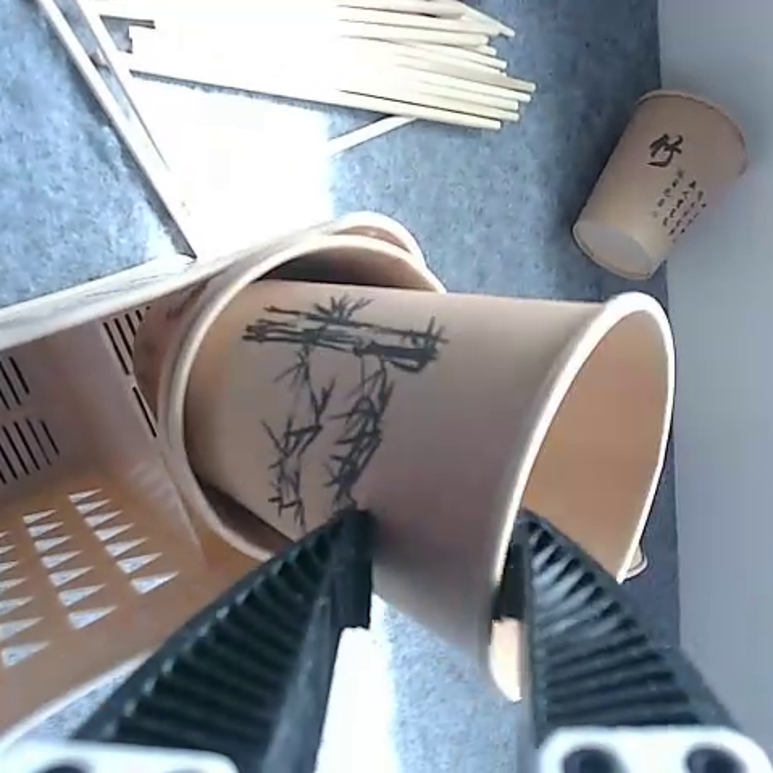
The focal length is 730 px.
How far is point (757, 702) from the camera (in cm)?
48.8
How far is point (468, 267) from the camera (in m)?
0.39
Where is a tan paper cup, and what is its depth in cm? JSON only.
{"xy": [680, 154], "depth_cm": 39.2}
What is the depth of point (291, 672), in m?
0.09
